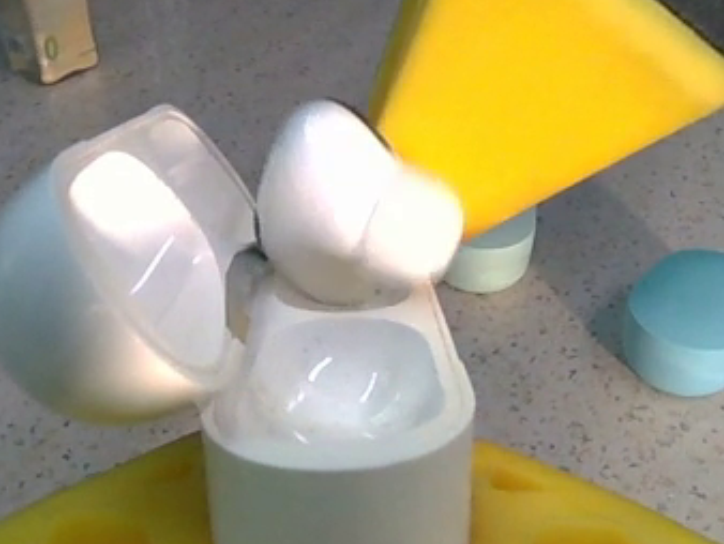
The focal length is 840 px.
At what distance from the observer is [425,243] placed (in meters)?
0.086

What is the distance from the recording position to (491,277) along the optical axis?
12.48 inches

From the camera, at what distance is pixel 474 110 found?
89 mm

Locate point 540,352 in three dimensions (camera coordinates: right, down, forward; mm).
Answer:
(62, 27, 299)

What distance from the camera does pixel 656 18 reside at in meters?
0.080

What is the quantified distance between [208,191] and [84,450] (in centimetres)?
19.2

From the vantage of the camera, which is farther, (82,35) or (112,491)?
(82,35)

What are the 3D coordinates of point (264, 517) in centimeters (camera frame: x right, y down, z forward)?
(-0.7, 1.7, 5.9)

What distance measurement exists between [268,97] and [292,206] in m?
0.394

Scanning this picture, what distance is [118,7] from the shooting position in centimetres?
58.7

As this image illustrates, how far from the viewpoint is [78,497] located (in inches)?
2.83

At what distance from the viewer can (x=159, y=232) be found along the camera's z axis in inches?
2.65

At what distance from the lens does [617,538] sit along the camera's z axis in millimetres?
70

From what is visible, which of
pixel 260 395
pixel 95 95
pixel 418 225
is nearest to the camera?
pixel 260 395

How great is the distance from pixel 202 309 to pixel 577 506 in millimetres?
36

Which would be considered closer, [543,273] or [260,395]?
[260,395]

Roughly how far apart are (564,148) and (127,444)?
211mm

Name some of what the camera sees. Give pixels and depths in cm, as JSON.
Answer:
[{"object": "white charging case", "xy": [335, 455], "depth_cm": 5.8}, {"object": "teal pebble-shaped case", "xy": [699, 318], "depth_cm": 27.5}]
